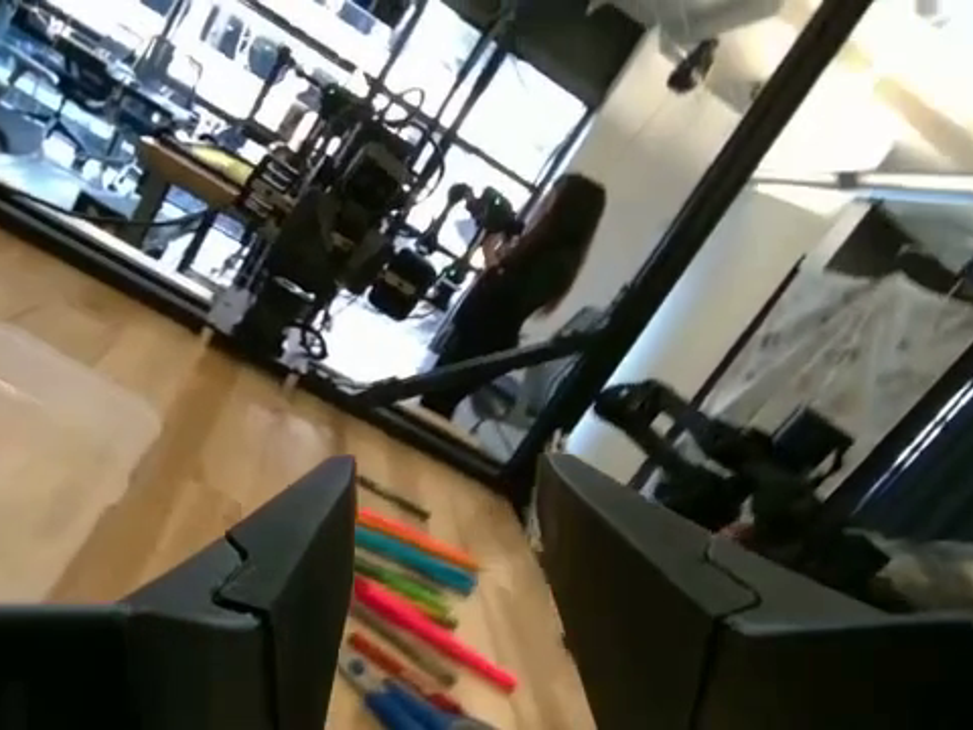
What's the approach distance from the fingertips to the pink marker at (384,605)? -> approximately 272mm
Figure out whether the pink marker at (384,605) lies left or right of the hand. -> left
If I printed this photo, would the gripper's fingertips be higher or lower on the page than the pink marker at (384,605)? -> higher
